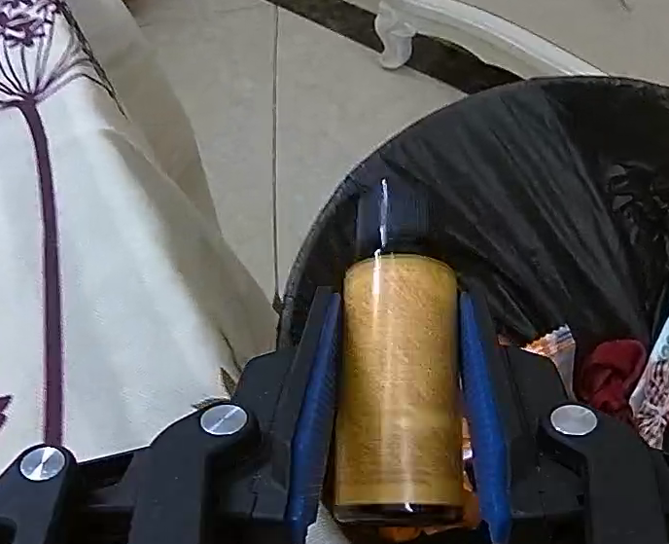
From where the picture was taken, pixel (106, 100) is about 20 centimeters away.
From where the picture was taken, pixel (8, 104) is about 19 centimeters away.
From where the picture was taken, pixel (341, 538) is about 12 centimeters away.
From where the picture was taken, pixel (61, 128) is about 18 centimeters away.
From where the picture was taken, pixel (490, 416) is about 9 centimeters away.
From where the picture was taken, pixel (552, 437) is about 8 centimeters away.
